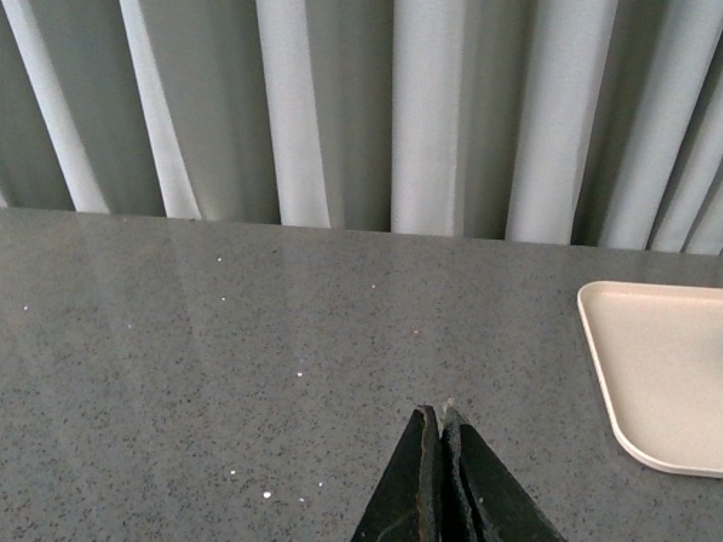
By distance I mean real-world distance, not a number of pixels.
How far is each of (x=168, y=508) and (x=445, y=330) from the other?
25.9 cm

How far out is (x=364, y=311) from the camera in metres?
0.516

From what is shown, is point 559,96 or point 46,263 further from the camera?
point 46,263

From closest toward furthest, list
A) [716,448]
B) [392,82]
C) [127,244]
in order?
[716,448] < [392,82] < [127,244]

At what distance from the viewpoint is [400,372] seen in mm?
440

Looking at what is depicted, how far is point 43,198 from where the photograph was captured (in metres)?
0.728

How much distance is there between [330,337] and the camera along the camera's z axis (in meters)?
0.482

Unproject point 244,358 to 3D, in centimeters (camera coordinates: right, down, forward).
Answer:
(-9.4, 7.1, 45.8)

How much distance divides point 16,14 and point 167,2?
0.489ft

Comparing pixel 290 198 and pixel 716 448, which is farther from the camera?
pixel 290 198

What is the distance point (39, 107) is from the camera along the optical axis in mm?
660

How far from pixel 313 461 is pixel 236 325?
0.171 meters

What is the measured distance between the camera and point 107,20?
58.7 cm

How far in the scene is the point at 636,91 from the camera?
552 millimetres

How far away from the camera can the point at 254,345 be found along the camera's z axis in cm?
47.3

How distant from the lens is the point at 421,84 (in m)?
0.551

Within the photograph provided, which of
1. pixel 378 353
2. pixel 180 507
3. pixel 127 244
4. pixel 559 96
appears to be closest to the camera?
pixel 180 507

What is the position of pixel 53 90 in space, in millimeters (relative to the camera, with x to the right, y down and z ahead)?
(-312, -182, 596)

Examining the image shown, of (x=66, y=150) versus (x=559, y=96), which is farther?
(x=66, y=150)

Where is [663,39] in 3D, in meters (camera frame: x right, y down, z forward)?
(0.271, -0.208, 0.509)

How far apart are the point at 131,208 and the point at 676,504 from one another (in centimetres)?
64.0

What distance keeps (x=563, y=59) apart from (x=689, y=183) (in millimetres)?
184

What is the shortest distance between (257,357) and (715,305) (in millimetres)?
424
